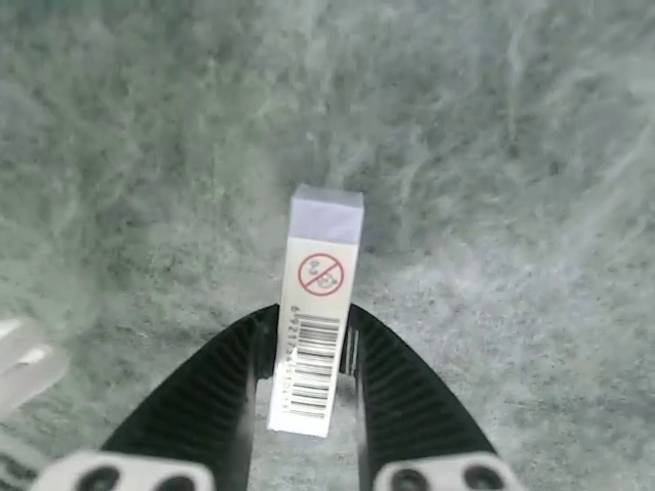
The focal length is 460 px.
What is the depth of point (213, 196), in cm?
12.4
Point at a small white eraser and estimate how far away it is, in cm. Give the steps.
Location: (325, 215)
Edges: (280, 306), (347, 316)
Apparent size = sqrt((347 - 280)^2 + (316 - 306)^2) = 68 px
Real size: about 1.7 cm
Distance = focal length * real size / apparent size = 460 * 1.7 / 68 = 11.5 cm
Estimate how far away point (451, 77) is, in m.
0.106
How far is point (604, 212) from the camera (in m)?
0.129
